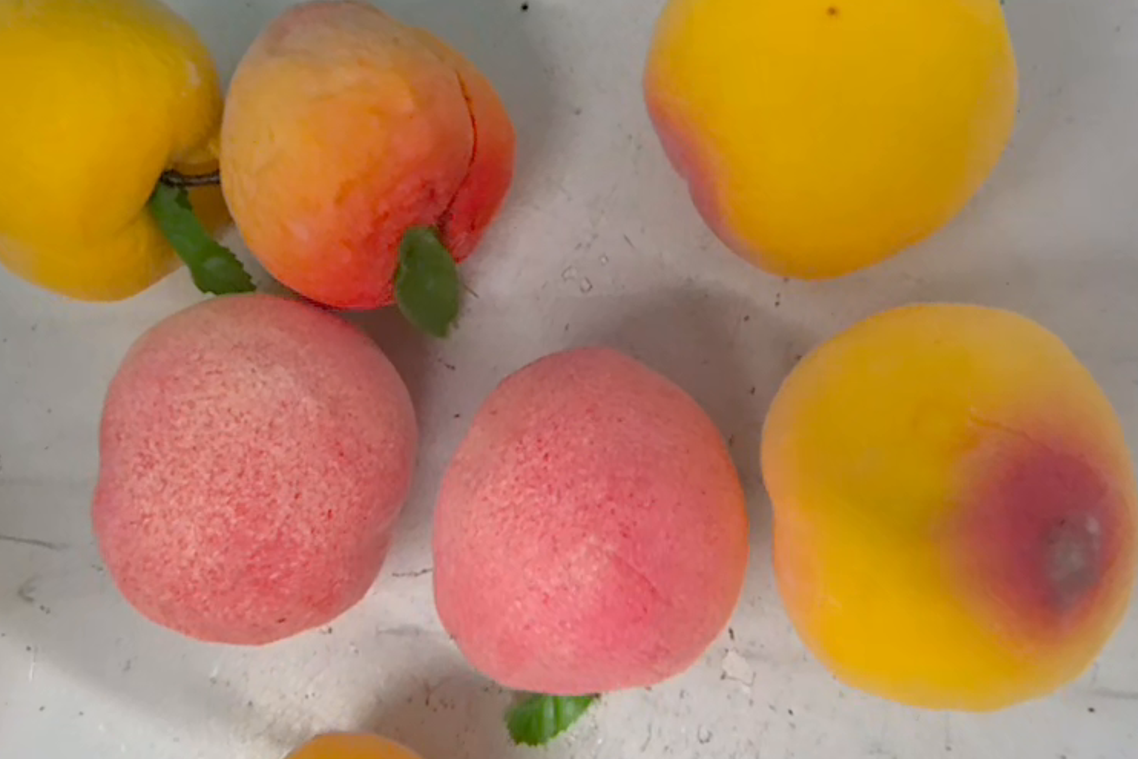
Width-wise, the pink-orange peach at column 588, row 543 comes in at 6.7 centimeters.
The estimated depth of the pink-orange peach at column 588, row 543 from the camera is 20.7 centimeters.
